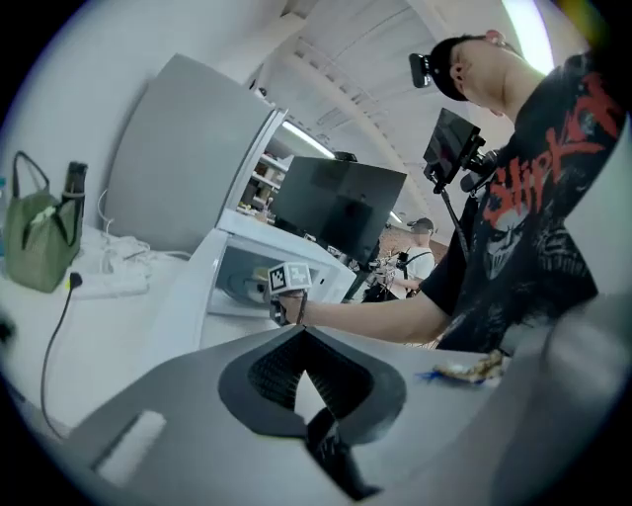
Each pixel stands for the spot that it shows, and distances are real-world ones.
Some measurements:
est. distance the spot at (x=367, y=229) to the spot at (x=314, y=228) ... 0.46 m
Euclidean distance the spot at (x=407, y=145) to the spot at (x=312, y=116) ... 1.81 m
3D dist the spot at (x=281, y=215) to the spot at (x=426, y=209) ... 3.77 m
extra depth of the spot at (x=314, y=228) over the spot at (x=229, y=154) ... 0.80 m
